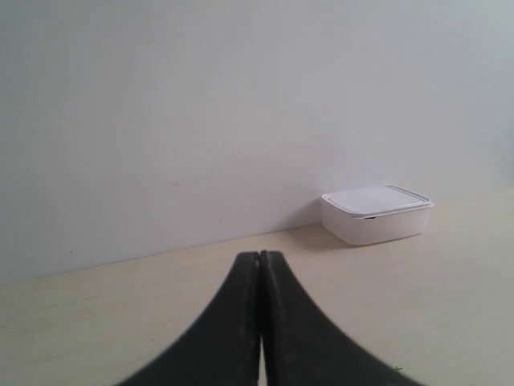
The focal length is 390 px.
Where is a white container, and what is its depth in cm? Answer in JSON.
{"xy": [365, 216], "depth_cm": 67.9}
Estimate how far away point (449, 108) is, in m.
0.851
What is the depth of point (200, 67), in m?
0.641
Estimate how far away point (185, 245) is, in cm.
71.3
